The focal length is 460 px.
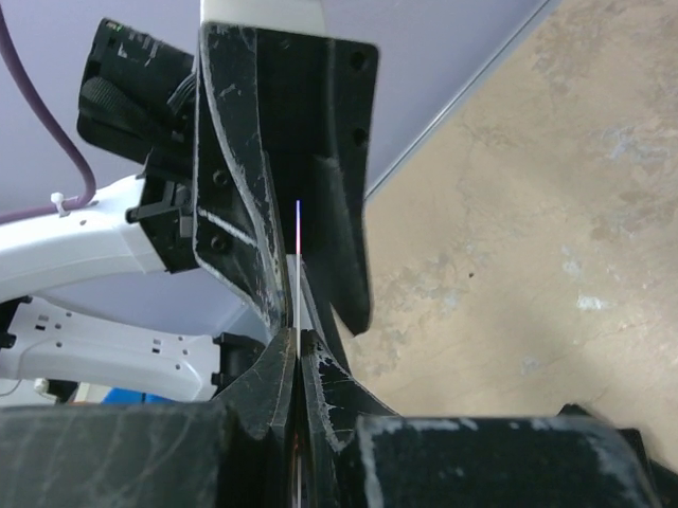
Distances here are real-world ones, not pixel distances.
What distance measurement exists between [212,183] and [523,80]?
47.1cm

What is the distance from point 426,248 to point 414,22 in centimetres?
30.0

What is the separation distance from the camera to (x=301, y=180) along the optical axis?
0.196m

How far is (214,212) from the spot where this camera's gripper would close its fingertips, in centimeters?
7.9

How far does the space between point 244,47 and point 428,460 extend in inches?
7.00

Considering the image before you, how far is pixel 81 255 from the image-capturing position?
31.2 cm

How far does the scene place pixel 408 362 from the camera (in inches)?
19.45

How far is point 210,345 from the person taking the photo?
485 mm

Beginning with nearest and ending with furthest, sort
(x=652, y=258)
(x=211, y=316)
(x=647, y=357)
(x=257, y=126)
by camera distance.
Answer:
1. (x=257, y=126)
2. (x=647, y=357)
3. (x=652, y=258)
4. (x=211, y=316)

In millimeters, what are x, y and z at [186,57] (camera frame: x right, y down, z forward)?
(-88, -113, 259)

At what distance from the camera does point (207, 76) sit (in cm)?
17.4

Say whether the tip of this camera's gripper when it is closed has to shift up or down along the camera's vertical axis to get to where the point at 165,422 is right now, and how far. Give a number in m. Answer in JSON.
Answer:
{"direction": "up", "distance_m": 0.016}

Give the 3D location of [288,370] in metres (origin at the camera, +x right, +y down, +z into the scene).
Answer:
(-0.011, 0.026, 0.100)

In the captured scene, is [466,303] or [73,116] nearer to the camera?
[466,303]

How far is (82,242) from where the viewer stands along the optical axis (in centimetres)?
30.4

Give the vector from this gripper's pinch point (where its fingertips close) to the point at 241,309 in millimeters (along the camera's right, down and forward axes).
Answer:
(-163, 71, 663)

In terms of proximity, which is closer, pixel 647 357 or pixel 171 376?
pixel 647 357

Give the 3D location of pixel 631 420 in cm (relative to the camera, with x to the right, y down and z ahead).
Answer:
(20.1, 11.5, 32.8)

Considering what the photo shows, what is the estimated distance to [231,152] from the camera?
0.557ft

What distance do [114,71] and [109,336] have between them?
0.911ft

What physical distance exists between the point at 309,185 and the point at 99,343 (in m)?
0.328

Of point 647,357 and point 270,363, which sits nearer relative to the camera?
point 270,363

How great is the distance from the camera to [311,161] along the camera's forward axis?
0.191 meters

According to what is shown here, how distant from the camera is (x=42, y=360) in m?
0.384

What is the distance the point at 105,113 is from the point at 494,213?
0.383m

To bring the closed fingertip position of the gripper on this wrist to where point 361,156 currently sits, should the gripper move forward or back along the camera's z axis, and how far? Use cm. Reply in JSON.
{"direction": "forward", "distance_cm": 4.3}

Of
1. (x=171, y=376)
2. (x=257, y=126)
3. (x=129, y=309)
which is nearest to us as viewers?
(x=257, y=126)
